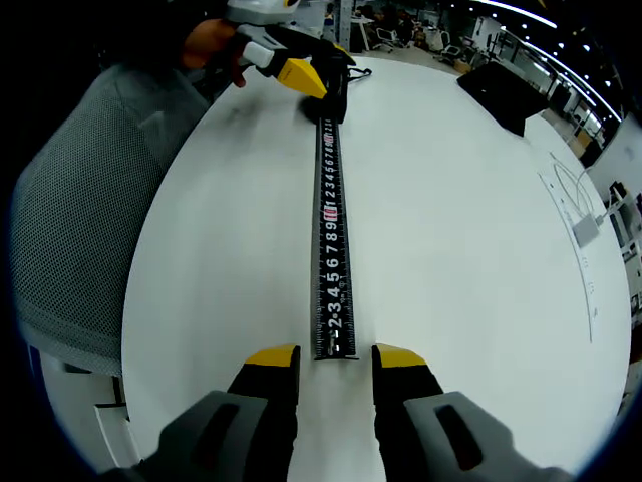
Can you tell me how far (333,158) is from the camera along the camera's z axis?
0.188 metres

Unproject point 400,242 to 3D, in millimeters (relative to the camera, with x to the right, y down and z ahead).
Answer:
(56, -3, 161)

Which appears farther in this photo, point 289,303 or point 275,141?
point 275,141

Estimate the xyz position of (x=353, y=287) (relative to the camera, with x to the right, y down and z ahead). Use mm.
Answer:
(17, 29, 146)

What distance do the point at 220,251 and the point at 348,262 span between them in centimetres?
10.3

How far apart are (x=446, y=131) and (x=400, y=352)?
0.291m

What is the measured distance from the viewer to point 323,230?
152 mm

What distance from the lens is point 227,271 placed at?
15.1 cm

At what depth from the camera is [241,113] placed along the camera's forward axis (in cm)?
25.6

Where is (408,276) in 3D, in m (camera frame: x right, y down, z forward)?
(0.058, 0.022, 0.148)

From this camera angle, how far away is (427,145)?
8.54 inches

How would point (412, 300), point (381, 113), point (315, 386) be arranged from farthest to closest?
point (381, 113), point (412, 300), point (315, 386)

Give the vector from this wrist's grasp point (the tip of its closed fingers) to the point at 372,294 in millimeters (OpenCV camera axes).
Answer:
(26, -28, 18)

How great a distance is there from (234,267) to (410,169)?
0.617 ft

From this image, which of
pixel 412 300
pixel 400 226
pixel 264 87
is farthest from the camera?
pixel 264 87

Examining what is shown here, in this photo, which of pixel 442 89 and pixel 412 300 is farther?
pixel 442 89

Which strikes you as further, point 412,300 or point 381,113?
point 381,113

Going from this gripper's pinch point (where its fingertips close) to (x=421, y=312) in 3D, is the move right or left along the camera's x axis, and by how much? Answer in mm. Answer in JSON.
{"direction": "right", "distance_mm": 62}

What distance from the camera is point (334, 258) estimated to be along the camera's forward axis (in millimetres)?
142

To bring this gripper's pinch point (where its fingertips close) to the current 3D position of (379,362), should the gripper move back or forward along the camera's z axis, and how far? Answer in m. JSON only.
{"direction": "back", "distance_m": 0.037}

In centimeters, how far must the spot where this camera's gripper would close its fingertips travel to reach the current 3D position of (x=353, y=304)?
2.9

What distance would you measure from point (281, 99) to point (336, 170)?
20.0cm

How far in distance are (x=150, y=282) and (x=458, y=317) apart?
0.265m

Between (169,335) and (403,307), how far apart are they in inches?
7.31

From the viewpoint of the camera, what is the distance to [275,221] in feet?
0.556

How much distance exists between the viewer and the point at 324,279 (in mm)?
135

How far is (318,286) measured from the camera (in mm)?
135
